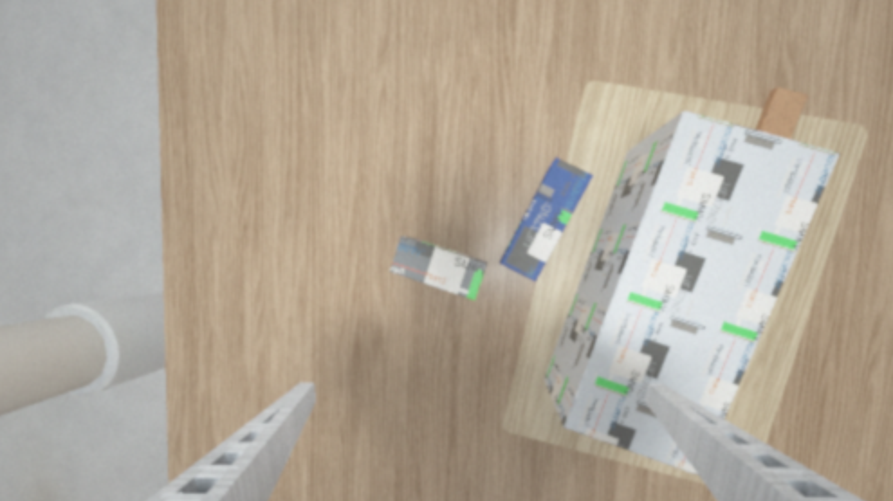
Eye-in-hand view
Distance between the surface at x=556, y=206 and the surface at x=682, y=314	113 millimetres
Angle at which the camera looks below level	84 degrees
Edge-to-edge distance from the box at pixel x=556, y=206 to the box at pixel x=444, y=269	10 millimetres
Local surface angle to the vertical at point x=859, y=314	90 degrees
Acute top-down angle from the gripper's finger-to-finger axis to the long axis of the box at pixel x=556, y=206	63 degrees
